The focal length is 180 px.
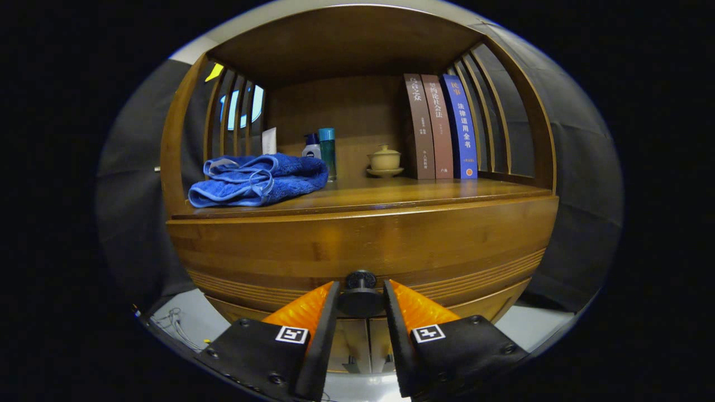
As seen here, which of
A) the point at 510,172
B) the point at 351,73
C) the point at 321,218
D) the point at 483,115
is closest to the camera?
the point at 321,218

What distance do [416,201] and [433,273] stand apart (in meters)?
0.076

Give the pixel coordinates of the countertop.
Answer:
(391, 192)

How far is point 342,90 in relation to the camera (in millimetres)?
422

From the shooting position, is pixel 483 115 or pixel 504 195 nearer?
pixel 504 195

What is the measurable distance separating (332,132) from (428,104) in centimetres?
22.2

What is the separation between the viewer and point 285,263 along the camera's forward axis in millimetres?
142

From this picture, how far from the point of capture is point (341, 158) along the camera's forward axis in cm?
47.5

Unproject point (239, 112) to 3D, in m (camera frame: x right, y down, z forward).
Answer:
(-0.286, -0.256, 0.293)

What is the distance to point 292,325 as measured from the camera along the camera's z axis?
0.074 meters

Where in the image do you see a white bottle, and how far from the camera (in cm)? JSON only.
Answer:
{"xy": [311, 148], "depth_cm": 41.3}

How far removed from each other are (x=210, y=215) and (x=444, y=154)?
1.282 feet

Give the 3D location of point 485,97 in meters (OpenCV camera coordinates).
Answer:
(0.262, -0.272, 0.248)

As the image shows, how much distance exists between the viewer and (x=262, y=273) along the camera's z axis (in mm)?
143

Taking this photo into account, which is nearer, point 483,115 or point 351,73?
point 483,115

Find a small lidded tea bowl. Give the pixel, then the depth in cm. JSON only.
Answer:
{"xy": [384, 160], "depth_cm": 38.8}

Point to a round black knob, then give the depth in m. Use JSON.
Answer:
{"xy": [360, 298], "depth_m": 0.115}

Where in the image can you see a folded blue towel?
(260, 178)

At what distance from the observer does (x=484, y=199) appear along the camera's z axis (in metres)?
0.147

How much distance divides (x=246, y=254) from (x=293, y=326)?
0.329ft

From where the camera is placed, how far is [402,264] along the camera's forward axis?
0.142 m

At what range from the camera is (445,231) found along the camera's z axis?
0.453 feet
